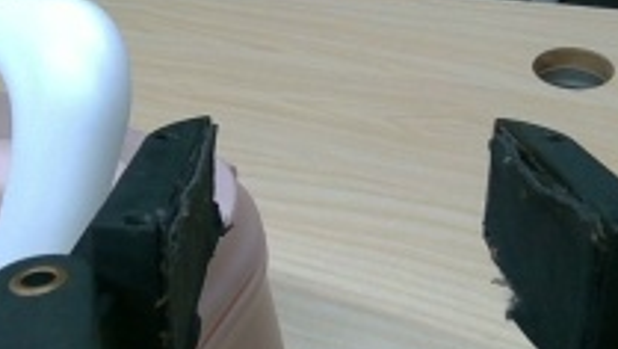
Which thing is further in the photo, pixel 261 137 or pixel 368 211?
pixel 261 137

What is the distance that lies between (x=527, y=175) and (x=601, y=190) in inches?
0.44

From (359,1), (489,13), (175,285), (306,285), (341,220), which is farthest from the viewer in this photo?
(359,1)

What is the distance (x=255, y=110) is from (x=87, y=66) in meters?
0.316

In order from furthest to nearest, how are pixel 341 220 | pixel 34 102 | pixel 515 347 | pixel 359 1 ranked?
1. pixel 359 1
2. pixel 341 220
3. pixel 515 347
4. pixel 34 102

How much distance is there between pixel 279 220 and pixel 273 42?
0.187 metres

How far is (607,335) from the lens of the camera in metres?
0.075

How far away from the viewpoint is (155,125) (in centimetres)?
42.7

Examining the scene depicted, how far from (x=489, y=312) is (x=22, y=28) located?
0.239m

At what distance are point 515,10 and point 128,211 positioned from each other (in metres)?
0.463

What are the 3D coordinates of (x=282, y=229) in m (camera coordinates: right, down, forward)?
(-0.014, 0.029, 0.345)

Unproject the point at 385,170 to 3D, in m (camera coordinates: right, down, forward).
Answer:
(0.043, -0.003, 0.368)

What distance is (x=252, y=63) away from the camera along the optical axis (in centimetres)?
46.9

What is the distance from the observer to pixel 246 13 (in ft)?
1.744

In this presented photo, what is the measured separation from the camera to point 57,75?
11.0 centimetres

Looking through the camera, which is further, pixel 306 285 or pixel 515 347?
pixel 306 285

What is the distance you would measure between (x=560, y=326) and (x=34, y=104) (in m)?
0.090

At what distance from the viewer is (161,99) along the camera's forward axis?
44.8cm

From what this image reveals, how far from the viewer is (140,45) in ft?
1.674

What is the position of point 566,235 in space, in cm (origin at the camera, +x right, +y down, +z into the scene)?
(3.1, 0.7, 7.9)

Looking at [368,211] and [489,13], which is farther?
[489,13]

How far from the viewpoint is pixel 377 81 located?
1.422ft

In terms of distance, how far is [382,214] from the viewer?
34.3 centimetres
